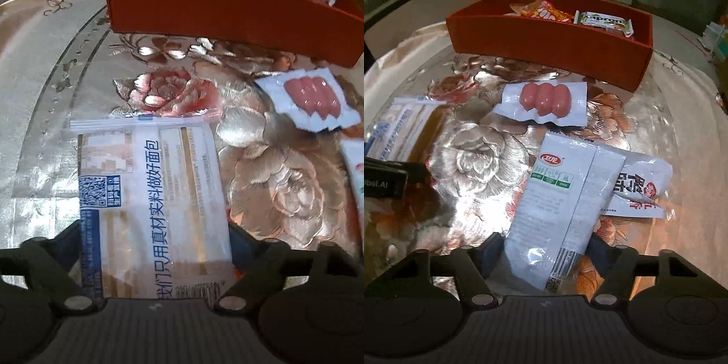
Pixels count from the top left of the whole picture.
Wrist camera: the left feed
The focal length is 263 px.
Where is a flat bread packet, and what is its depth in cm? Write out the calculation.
Location: (152, 186)
Edge pixels: (80, 215), (224, 204)
Span in the image = sqrt((224 - 80)^2 + (215 - 204)^2) = 144 px
Real span: about 7.8 cm
Depth = focal length * real span / span in the image = 263 * 7.8 / 144 = 14.2 cm
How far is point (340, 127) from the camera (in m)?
0.191
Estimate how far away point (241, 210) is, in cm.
16.0
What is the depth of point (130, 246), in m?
0.129
